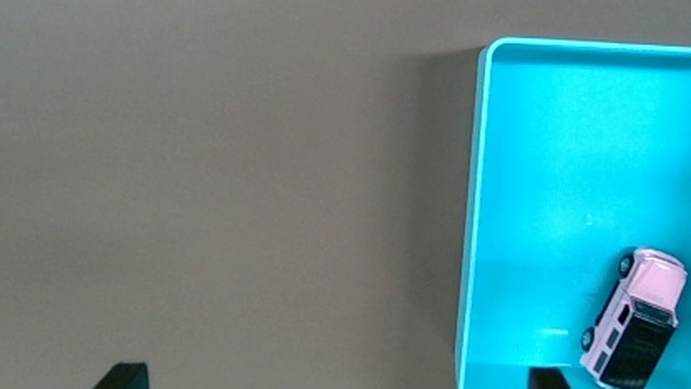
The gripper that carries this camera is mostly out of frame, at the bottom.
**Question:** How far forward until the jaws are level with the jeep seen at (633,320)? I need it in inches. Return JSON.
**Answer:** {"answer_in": 13}

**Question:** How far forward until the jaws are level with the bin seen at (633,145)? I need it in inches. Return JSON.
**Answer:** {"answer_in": 15}

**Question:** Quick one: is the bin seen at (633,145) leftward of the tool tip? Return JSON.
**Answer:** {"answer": false}

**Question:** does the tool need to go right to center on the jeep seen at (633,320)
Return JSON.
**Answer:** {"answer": true}

